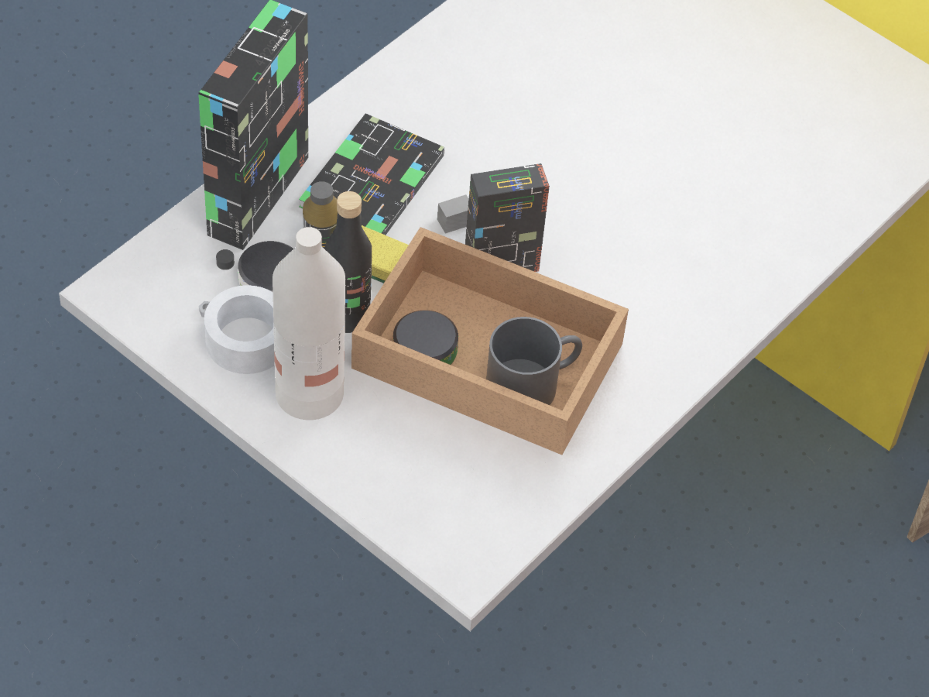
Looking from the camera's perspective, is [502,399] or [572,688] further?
[572,688]

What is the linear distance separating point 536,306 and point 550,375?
161mm

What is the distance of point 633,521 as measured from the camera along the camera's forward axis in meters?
3.854

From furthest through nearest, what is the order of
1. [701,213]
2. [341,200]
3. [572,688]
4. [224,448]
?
1. [224,448]
2. [572,688]
3. [701,213]
4. [341,200]

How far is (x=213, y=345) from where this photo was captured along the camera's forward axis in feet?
9.564

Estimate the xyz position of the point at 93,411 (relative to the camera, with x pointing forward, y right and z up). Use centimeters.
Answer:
(393.5, -64.4, -11.0)

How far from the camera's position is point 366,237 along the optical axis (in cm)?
287.6

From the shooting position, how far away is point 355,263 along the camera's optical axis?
2872mm

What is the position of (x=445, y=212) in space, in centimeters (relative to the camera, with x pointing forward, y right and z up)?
(307.1, -2.6, 18.4)

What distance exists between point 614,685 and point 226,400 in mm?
1048

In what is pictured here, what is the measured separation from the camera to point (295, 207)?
310.8 centimetres

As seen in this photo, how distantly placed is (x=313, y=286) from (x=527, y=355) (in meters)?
0.375

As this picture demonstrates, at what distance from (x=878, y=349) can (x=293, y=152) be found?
47.61 inches

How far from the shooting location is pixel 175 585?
12.243 feet

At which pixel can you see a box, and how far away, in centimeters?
(509,214), 294.8 centimeters

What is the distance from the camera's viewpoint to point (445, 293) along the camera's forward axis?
302.7 centimetres

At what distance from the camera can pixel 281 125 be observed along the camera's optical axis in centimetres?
301.0

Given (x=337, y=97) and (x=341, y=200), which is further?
(x=337, y=97)
